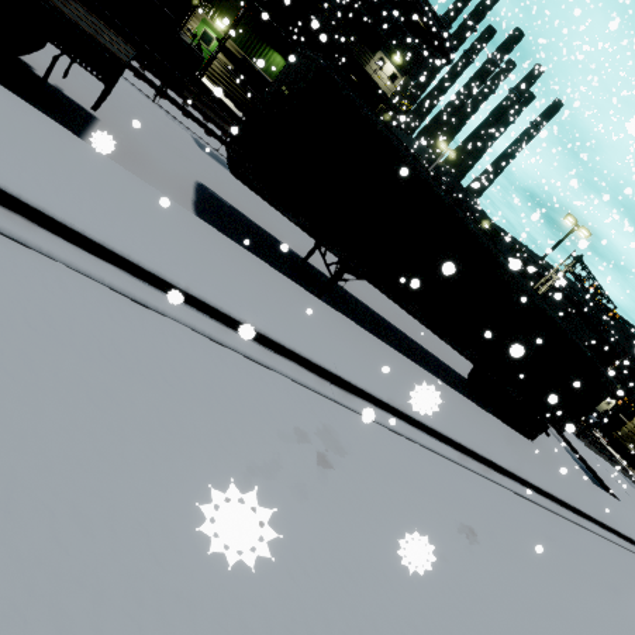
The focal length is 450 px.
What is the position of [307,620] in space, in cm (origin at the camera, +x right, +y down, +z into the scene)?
(-7, 251, 360)

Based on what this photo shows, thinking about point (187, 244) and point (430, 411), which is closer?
point (430, 411)

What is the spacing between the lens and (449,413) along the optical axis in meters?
10.4

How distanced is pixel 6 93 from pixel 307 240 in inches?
394

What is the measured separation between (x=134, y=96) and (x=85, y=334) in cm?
1042

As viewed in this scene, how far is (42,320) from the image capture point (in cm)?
429

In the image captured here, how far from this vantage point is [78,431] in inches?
142

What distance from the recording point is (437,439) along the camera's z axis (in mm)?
8921

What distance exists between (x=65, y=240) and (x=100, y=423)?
8.36 ft

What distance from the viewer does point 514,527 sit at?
8438 mm

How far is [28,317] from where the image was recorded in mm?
4205

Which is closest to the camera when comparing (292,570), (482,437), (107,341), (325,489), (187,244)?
(292,570)

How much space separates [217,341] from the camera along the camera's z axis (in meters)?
6.04

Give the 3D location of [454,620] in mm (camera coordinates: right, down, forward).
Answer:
(1589, 3520, 4897)

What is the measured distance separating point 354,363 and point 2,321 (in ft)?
18.1

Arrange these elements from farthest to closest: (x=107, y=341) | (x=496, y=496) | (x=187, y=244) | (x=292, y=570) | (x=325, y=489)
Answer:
(x=496, y=496) > (x=187, y=244) > (x=325, y=489) > (x=107, y=341) > (x=292, y=570)

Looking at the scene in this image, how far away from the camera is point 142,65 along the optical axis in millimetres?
15642

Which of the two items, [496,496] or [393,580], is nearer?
[393,580]

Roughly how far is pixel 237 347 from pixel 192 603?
3.45 metres

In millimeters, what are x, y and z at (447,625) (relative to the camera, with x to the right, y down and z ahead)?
(1460, 3470, 4743)

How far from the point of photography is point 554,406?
15.7m

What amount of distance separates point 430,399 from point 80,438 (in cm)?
275

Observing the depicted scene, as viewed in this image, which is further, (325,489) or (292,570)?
(325,489)
